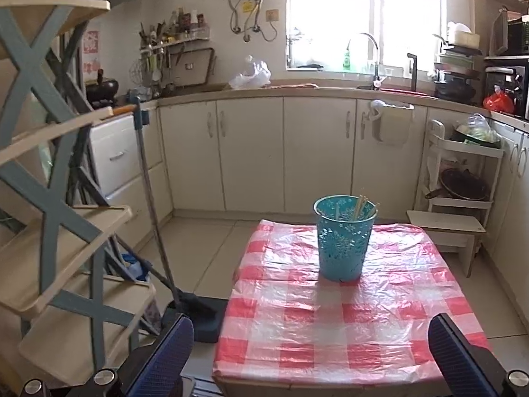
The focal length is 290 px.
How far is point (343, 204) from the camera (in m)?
0.671
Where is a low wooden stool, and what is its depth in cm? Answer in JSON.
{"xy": [448, 228], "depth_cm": 121.1}
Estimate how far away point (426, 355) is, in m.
0.451
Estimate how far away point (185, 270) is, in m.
1.352
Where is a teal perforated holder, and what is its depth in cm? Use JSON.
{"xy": [342, 237], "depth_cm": 57.7}
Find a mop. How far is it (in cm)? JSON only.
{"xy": [154, 210], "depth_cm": 71.3}
